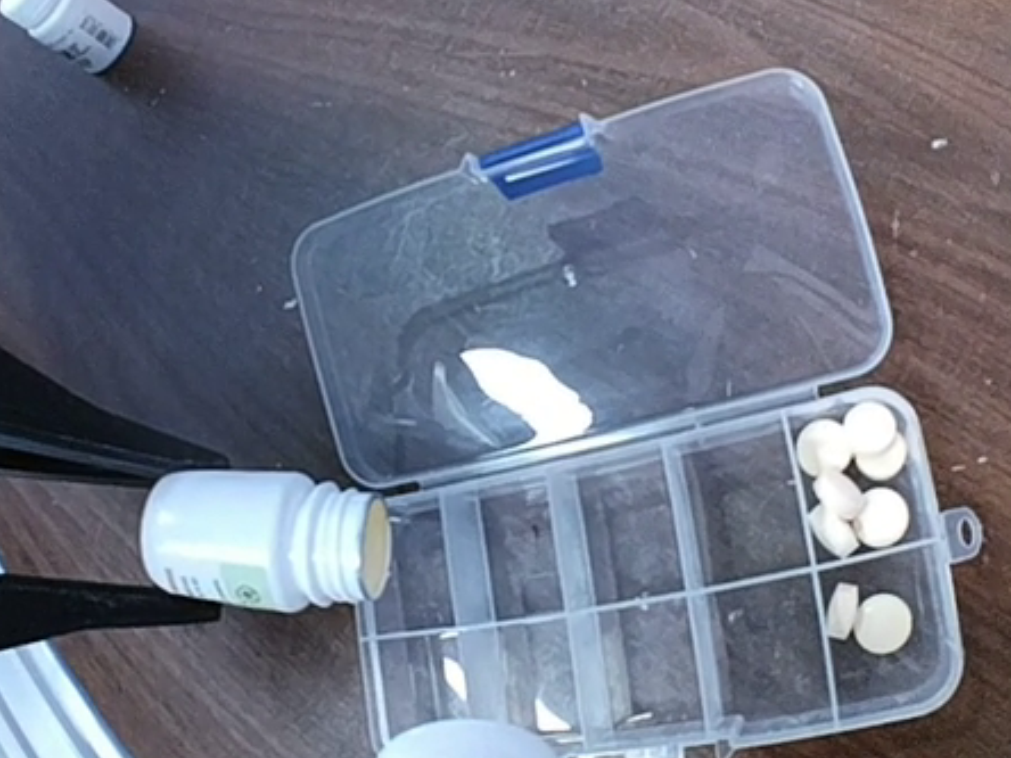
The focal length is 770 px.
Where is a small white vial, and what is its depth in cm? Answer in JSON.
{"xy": [58, 7], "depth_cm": 27.2}
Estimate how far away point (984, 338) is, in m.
0.14
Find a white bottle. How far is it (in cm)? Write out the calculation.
Location: (285, 542)
Edges: (266, 472), (266, 608)
Span in pixels = 608 - 472 = 136 px
Real span ≈ 2.7 cm
Depth = focal length × real span / span in pixels = 770 × 2.7 / 136 = 15.3 cm
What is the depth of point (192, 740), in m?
0.21
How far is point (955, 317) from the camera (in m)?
0.14
